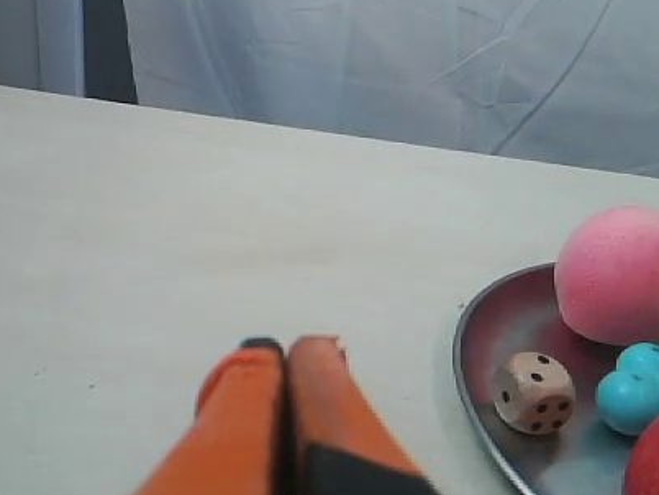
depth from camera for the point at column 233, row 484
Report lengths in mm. I'd estimate 80 millimetres.
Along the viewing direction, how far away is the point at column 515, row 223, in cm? Looks like 60.2 centimetres.
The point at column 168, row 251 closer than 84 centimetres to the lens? yes
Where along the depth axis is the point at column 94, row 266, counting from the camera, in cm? It's 48.6 centimetres away.
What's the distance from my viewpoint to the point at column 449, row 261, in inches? Maybe 21.5 inches.
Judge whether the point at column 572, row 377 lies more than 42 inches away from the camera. no
